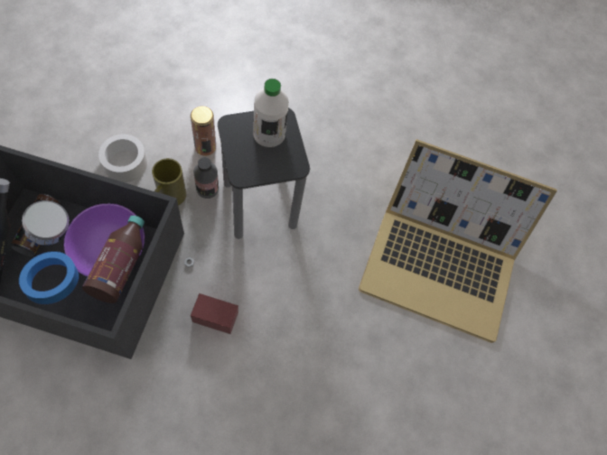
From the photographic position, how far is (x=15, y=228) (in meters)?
1.242

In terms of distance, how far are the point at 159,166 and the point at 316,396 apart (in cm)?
59.8

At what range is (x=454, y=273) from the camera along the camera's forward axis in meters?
1.287

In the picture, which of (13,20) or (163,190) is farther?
(13,20)

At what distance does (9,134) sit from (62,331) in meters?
0.553

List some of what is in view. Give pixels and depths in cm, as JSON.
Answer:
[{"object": "bottle", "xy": [115, 262], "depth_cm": 104.9}, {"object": "laptop", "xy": [452, 239], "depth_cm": 132.3}, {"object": "block", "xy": [214, 313], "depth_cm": 115.4}]

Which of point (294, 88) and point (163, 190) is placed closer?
point (163, 190)

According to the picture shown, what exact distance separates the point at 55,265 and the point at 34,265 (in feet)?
0.454

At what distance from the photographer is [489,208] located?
1.268m

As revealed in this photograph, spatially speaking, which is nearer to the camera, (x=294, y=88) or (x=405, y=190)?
(x=405, y=190)

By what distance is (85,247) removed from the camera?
45.46 inches

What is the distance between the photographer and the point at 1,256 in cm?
113.3

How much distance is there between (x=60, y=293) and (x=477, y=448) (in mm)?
866

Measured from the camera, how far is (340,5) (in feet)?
5.336

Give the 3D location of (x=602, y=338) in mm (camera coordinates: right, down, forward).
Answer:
(658, 245, 1266)

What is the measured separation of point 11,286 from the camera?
3.890 ft

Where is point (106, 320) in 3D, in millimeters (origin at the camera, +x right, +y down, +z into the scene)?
(-414, 196, 1174)

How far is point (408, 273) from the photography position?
1.276 meters
